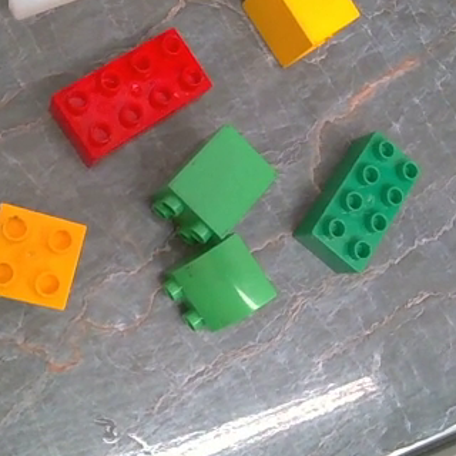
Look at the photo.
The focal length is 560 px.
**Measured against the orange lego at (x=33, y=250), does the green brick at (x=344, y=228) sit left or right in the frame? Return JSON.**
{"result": "right"}

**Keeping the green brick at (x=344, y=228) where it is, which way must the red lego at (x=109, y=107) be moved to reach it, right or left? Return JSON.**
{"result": "right"}

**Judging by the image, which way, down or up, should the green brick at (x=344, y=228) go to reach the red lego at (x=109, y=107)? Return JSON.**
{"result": "up"}

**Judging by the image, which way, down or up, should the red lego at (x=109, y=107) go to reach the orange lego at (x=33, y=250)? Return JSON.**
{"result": "down"}

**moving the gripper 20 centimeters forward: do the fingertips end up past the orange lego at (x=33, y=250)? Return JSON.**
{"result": true}

